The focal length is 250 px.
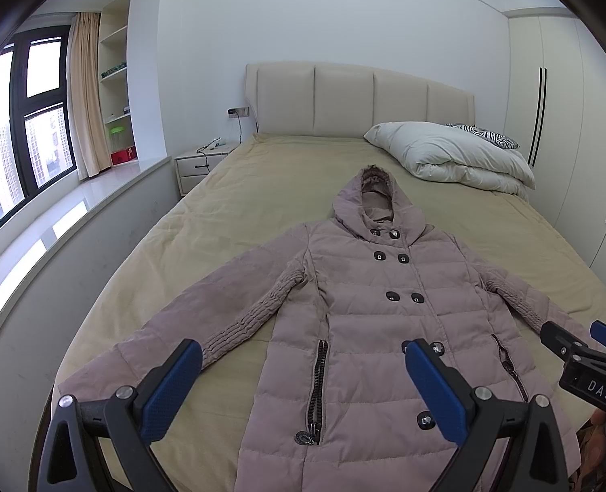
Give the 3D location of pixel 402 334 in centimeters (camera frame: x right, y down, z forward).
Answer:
(11.8, 10.2, 26.1)

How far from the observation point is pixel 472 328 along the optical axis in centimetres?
25.7

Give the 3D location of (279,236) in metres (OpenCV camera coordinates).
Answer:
(-0.042, -0.018, 0.437)

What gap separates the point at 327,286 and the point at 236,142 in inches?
75.99

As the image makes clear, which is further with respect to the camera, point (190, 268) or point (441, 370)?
point (190, 268)

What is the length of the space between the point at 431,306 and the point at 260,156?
3.100 feet

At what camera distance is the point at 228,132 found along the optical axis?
1881mm

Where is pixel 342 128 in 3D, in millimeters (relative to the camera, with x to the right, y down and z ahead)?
(281, -838, 1602)

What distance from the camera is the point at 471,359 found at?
0.725ft

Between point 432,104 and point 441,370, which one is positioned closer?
point 441,370

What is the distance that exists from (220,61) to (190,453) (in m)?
2.270

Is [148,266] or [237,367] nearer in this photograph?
[237,367]

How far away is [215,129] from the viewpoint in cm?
186.8

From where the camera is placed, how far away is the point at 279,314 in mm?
291

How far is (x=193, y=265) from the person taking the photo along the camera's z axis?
400mm

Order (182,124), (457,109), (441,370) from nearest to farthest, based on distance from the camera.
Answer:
(441,370)
(457,109)
(182,124)

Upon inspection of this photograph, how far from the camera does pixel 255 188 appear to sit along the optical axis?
69.0cm

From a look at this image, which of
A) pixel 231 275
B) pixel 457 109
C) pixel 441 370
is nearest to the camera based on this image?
pixel 441 370

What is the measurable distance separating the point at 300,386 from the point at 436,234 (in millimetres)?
377

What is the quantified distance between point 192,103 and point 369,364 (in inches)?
88.74

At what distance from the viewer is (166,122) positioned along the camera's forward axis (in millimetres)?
1589

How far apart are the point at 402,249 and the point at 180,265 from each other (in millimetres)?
390

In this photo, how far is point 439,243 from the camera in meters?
0.410
